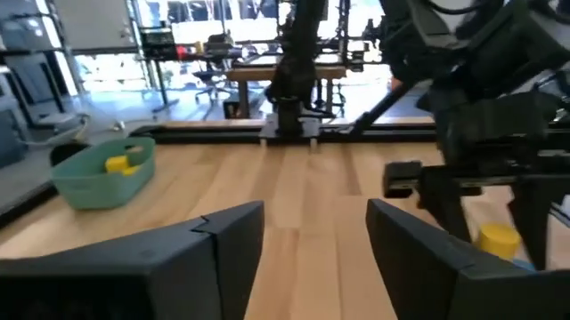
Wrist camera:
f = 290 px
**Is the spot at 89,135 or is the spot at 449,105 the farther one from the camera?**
spot at 89,135

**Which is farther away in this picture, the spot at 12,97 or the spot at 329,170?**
spot at 12,97

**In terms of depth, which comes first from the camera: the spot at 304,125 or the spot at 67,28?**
spot at 304,125

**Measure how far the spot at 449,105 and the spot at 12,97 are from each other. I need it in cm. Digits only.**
386.0

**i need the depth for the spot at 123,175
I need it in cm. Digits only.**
42.2

